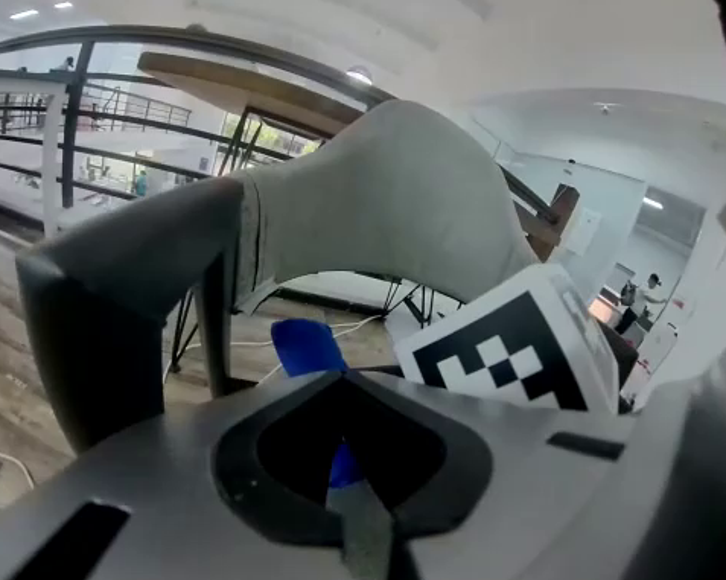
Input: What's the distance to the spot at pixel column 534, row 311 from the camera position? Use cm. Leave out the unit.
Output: 7.0
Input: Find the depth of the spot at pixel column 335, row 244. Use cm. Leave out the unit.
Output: 27.0
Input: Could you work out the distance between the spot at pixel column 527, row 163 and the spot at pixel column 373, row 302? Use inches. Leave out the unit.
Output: 165.4
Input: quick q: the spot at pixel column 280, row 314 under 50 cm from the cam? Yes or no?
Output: No.
